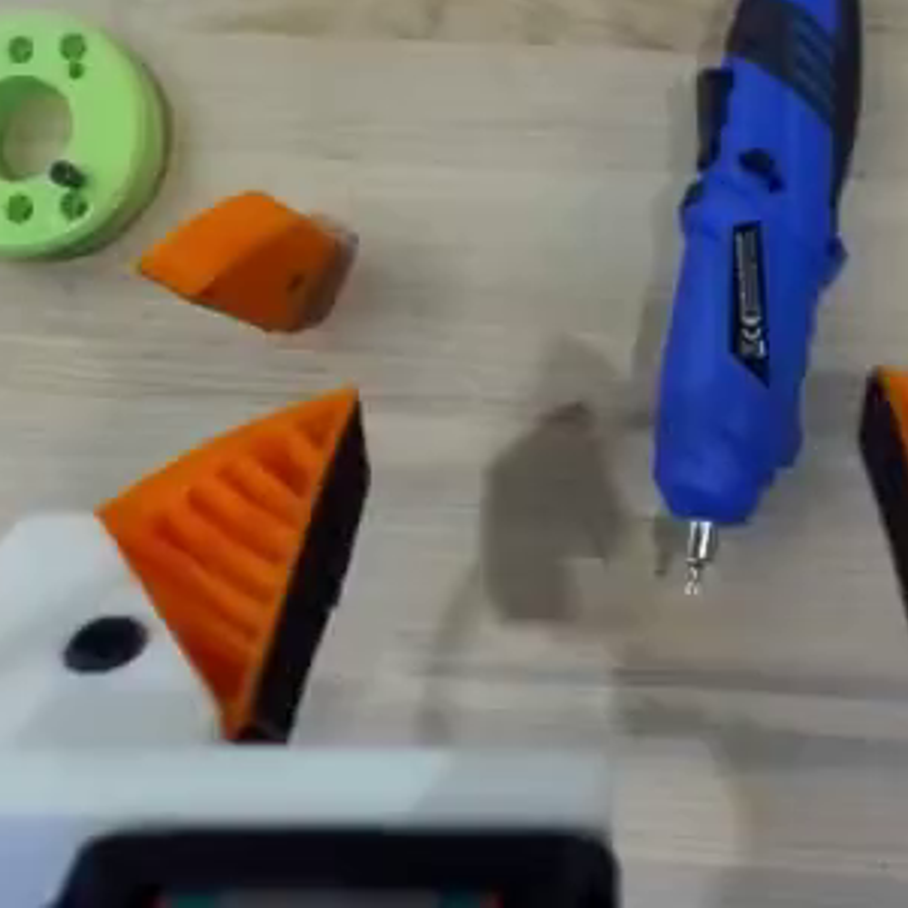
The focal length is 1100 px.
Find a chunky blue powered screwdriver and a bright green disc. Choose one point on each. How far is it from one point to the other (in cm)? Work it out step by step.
Chunky blue powered screwdriver: pixel (779, 92), depth ≈ 36.2 cm
Bright green disc: pixel (37, 215), depth ≈ 38.4 cm
Offset in the image plane ≈ 25.7 cm
Depth offset = 38.4 - 36.2 = 2.2 cm
Distance = sqrt(offset in the image plane^2 + depth offset^2) = sqrt(25.7^2 + 2.2^2) = 25.8 cm
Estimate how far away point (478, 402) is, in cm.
39.3
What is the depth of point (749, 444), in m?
0.35
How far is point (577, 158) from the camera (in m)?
0.40
